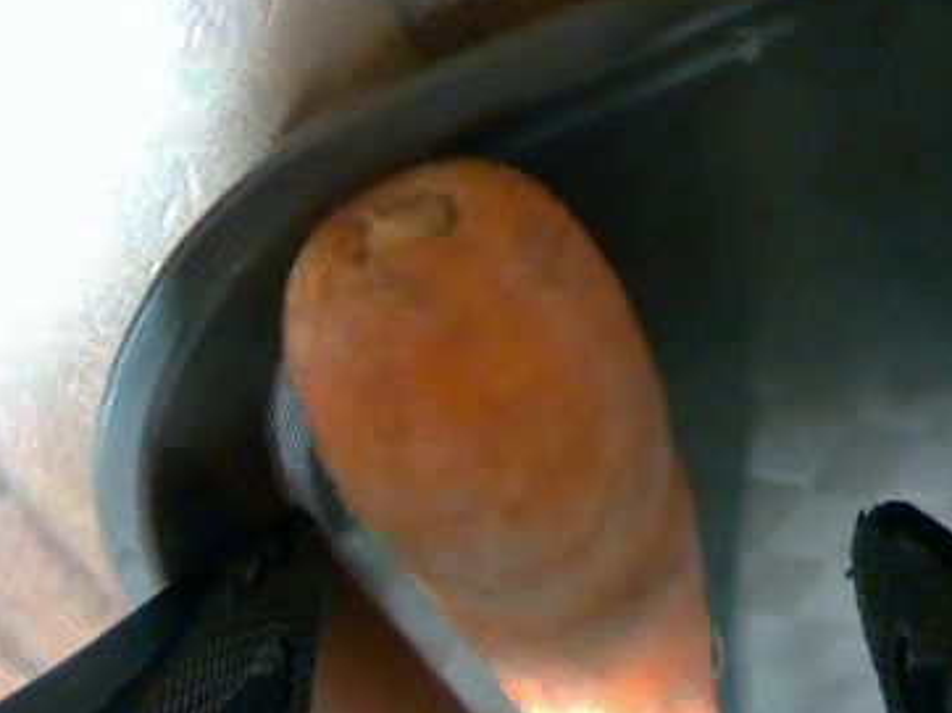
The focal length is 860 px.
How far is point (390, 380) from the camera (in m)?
0.07
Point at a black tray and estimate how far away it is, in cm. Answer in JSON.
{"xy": [827, 117], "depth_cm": 8.8}
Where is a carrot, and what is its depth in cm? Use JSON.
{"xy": [469, 361], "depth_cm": 6.7}
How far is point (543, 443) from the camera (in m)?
0.07
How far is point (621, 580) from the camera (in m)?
0.08
